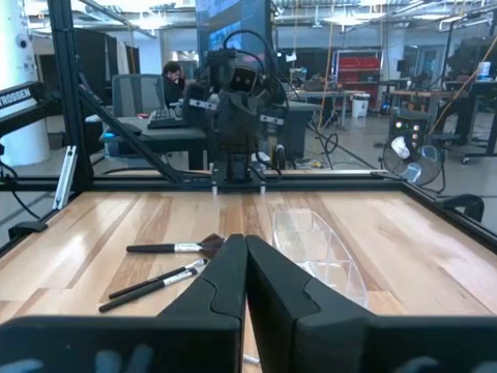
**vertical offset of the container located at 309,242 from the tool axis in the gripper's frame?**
In the gripper frame, the vertical correction needed to align with the container located at 309,242 is 8.1 in down.

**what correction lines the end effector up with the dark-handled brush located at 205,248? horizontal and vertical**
Shift 0.8 in to the left and 8.0 in down.

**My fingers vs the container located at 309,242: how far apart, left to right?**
Roughly 5.4 in to the right for the container located at 309,242.

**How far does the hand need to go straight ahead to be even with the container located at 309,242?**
Around 14.2 in forward.

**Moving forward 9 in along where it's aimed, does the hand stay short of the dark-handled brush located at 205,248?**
Yes.

